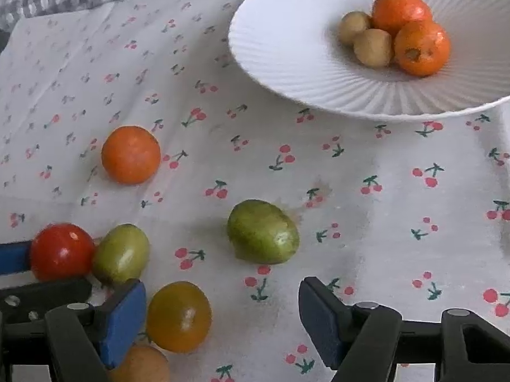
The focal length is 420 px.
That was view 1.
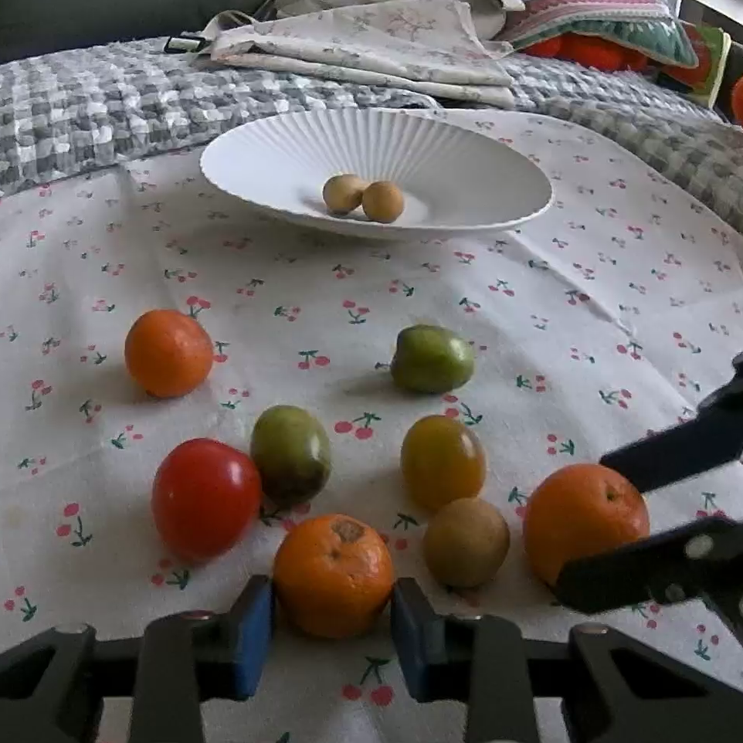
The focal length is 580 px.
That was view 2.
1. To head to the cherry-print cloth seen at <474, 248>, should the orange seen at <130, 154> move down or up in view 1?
down
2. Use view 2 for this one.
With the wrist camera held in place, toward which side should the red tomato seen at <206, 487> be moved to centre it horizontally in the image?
right
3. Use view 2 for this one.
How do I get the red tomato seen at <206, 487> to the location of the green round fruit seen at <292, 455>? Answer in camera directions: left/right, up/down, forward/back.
right: 2.4 centimeters, up: 0.9 centimeters, forward: 2.1 centimeters
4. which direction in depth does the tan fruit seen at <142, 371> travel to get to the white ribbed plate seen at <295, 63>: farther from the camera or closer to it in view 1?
farther
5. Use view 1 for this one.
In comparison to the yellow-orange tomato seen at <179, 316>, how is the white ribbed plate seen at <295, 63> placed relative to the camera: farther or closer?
farther
